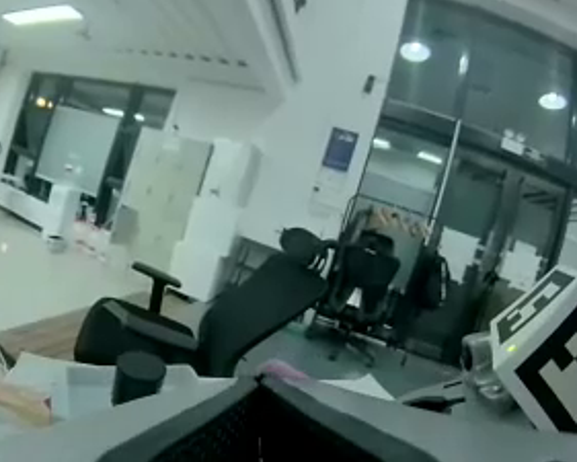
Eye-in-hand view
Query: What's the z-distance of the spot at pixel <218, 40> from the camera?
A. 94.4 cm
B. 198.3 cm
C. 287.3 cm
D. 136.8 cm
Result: C
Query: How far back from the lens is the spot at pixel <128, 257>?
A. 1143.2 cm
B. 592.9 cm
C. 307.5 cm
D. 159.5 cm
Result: C
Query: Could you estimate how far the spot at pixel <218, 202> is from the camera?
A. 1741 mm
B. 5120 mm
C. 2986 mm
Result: C
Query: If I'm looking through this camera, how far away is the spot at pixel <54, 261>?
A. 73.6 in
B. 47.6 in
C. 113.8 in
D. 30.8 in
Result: C
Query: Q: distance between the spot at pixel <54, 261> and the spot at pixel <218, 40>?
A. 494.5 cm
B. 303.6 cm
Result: B
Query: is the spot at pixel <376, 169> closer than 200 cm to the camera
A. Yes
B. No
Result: B
